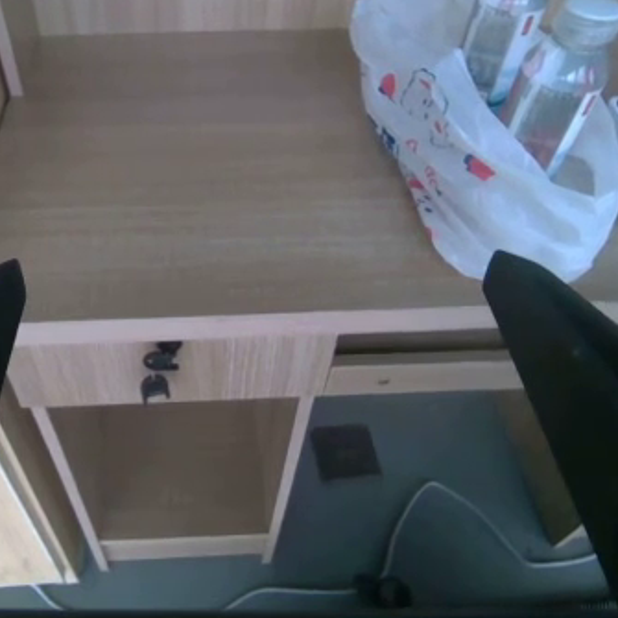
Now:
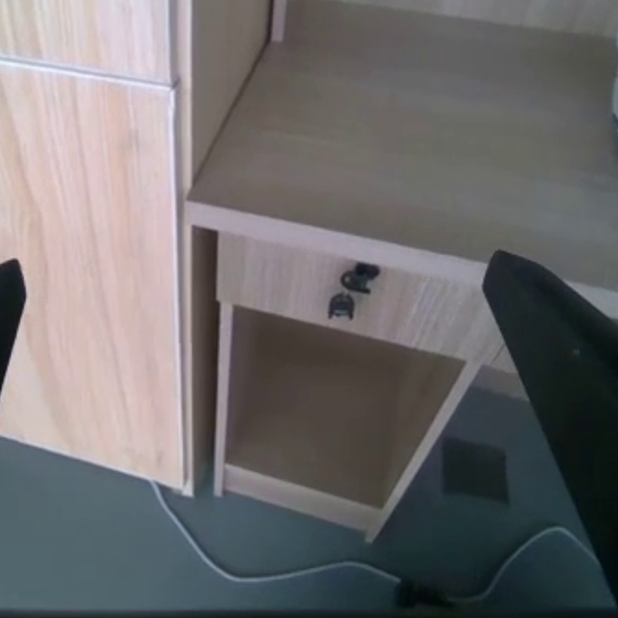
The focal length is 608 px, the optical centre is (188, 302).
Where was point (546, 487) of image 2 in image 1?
[409, 448]
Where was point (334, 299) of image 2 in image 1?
[145, 382]
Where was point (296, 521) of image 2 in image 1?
[190, 568]
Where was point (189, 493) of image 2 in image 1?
[72, 580]
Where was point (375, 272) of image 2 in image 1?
[176, 347]
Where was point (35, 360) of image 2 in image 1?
out of view
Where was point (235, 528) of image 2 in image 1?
[131, 600]
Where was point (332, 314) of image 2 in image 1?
[147, 395]
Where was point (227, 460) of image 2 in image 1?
[101, 537]
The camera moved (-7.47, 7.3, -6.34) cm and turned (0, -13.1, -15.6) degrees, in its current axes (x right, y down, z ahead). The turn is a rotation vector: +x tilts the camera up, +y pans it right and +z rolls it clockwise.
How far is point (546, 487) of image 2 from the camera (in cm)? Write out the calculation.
In image 1: (409, 448)
Lens distortion: small
Corrected for the turn = (409, 448) rotated by (0, 13.1, 15.6) degrees = (526, 544)
Parallax in y = 544 - 487 = 57 px
Pixels from centre = 544 - 302 = 242 px
Depth = (focal length * move down - pixels from centre * move ahead) / parallax = (608 * 7.3 - 242 * (-6.34)) / 57 = (4438.4 - (-1534.28)) / 57 = 5972.68 / 57 = 104.8 cm
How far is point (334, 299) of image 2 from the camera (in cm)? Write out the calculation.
In image 1: (145, 382)
Lens distortion: small
Corrected for the turn = (145, 382) rotated by (0, 13.1, 15.6) degrees = (263, 387)
Parallax in y = 387 - 299 = 88 px
Pixels from centre = 387 - 302 = 85 px
Depth = (focal length * move down - pixels from centre * move ahead) / parallax = (608 * 7.3 - 85 * (-6.34)) / 88 = (4438.4 - (-538.9)) / 88 = 4977.3 / 88 = 56.6 cm
